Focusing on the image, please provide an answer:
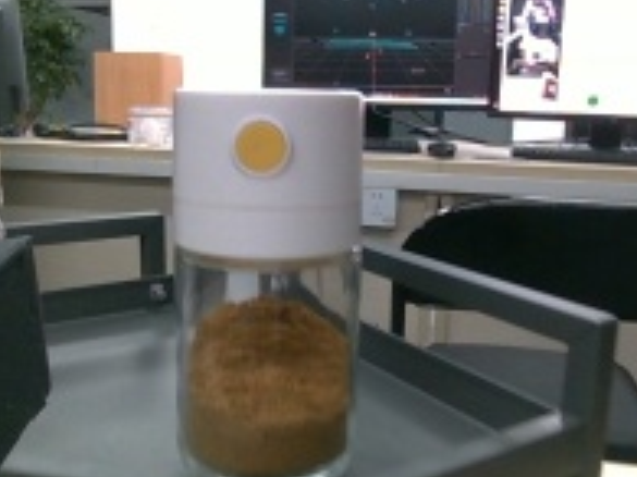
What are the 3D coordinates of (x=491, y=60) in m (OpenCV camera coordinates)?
(0.431, -0.445, 1.759)

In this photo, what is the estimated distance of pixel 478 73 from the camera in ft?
5.82

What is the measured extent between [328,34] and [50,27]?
2269 mm

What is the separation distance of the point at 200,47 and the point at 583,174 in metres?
2.90

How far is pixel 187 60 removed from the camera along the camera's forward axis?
13.069ft

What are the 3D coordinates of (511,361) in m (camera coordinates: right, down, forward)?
(0.354, 0.224, 1.314)

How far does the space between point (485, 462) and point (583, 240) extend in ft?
2.51

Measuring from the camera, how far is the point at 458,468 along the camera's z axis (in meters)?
0.19

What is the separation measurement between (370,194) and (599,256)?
732mm

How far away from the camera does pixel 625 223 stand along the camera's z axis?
0.88 meters

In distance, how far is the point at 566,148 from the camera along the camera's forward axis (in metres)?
1.72

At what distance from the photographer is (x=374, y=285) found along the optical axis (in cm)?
160.3

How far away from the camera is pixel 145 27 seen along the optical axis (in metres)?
3.98

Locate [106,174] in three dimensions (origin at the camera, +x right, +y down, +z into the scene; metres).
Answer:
(-0.501, -0.151, 1.674)

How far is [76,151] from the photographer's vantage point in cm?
165.4

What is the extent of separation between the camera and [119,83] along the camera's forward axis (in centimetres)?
387.1
